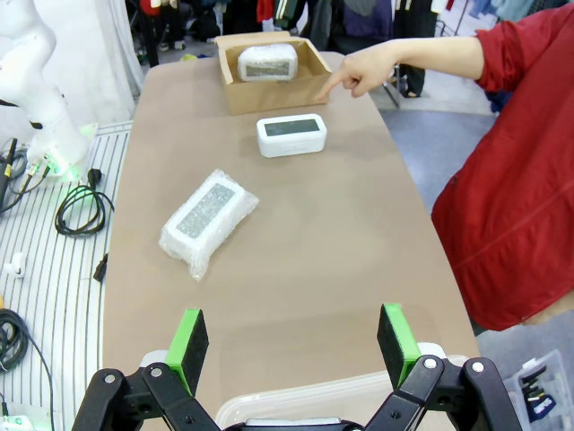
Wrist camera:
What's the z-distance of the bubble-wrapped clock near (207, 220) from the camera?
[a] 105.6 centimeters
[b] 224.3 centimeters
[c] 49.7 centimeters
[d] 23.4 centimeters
[c]
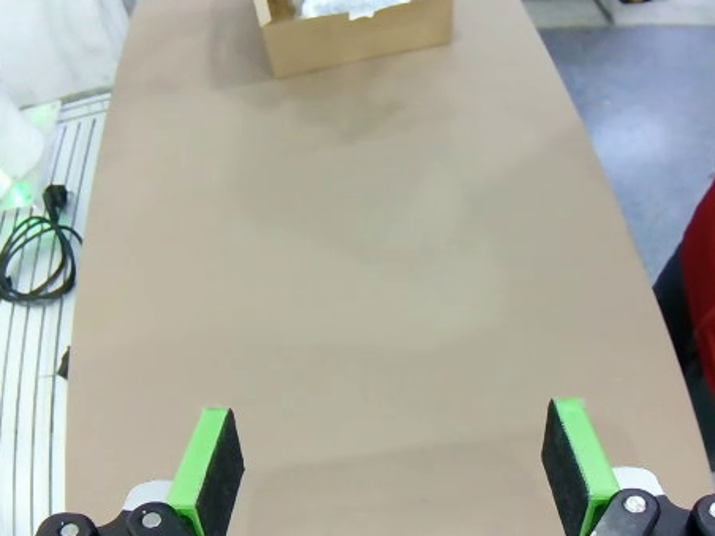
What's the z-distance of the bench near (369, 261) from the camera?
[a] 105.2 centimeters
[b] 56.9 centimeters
[b]
